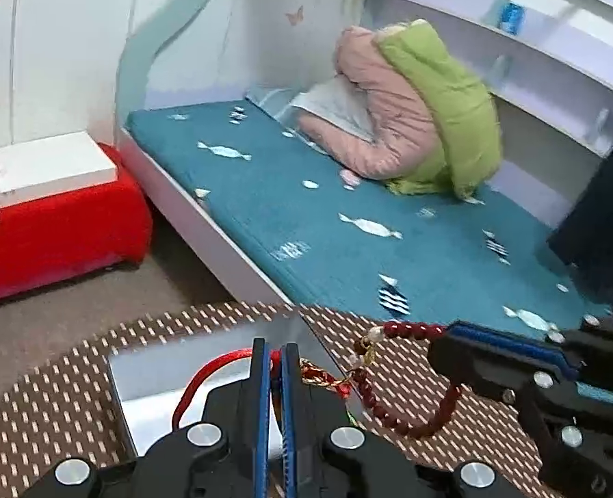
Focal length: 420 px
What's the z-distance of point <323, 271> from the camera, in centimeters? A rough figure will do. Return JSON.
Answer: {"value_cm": 93}
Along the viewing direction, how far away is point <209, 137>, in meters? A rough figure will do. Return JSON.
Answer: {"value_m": 1.32}
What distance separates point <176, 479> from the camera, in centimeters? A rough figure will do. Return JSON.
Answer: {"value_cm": 6}
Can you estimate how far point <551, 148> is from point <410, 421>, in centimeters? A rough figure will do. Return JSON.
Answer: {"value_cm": 149}
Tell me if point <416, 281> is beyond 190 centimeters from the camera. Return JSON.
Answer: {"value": false}
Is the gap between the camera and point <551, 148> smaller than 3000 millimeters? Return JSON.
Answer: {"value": true}
